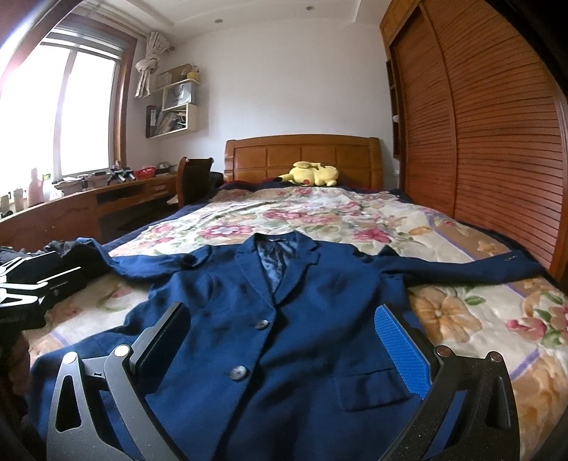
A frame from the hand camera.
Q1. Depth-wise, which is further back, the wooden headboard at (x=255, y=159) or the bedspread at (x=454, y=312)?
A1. The wooden headboard.

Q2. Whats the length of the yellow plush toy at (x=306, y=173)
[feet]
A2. 1.2 ft.

